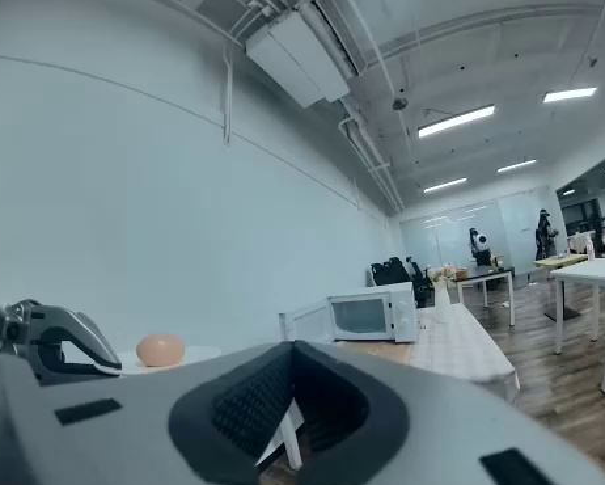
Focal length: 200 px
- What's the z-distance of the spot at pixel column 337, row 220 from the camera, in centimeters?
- about 232.8 centimeters
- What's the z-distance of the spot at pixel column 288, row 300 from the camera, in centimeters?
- about 132.2 centimeters
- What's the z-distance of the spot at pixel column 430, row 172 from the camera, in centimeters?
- about 504.6 centimeters
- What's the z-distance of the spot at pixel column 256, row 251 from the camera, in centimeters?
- about 116.6 centimeters
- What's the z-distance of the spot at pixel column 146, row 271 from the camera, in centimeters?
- about 63.9 centimeters
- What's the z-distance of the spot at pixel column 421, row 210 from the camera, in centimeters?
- about 554.0 centimeters
